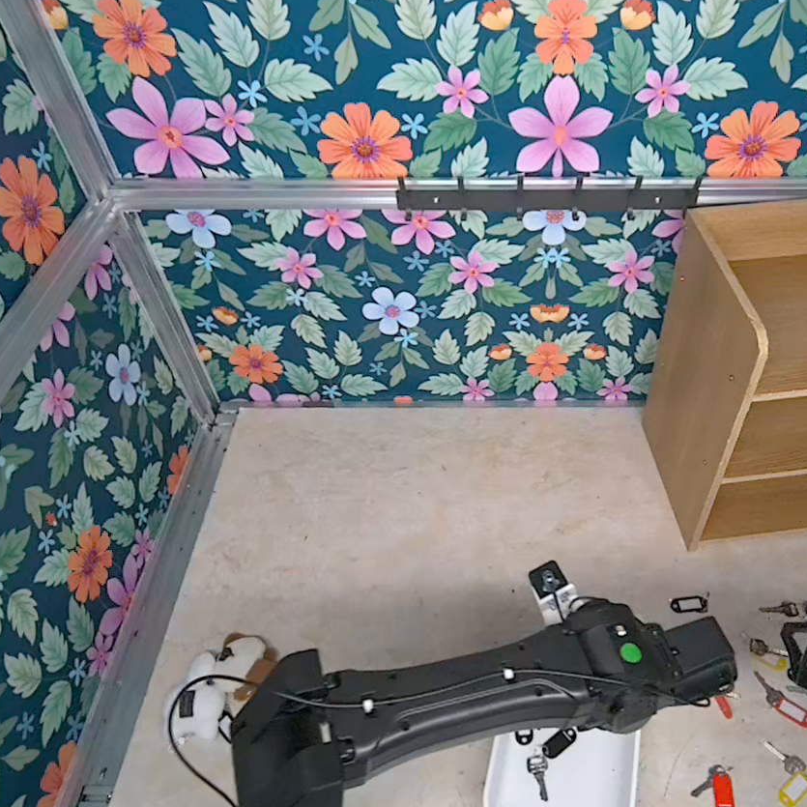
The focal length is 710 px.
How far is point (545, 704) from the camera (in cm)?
48.1
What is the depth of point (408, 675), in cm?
47.0
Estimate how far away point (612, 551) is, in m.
1.064
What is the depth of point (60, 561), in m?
0.896
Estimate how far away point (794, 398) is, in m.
0.799
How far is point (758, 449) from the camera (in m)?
0.935
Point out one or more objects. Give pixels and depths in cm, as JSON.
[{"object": "wooden shelf cabinet", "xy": [801, 372], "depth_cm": 81.8}]
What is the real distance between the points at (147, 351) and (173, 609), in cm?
40.4
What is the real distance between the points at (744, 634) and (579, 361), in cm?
51.5
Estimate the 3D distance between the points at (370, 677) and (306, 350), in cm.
82.8
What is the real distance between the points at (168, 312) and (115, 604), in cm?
44.2
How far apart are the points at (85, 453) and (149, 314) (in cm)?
25.7
